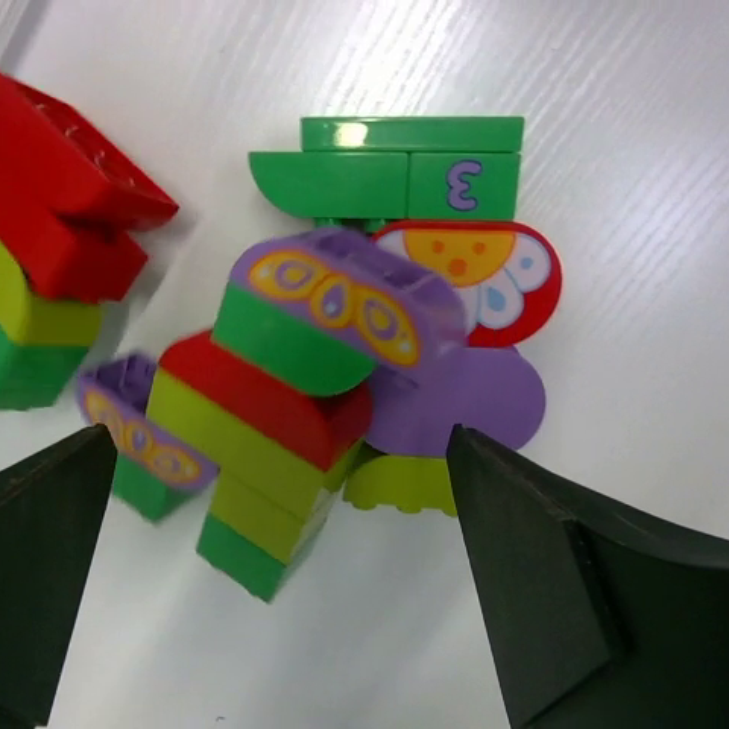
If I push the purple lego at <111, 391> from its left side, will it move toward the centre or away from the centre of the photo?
Toward the centre.
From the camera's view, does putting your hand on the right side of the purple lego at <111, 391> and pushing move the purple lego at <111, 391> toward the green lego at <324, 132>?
No.
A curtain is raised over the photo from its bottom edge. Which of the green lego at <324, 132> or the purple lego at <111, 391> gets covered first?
The purple lego.
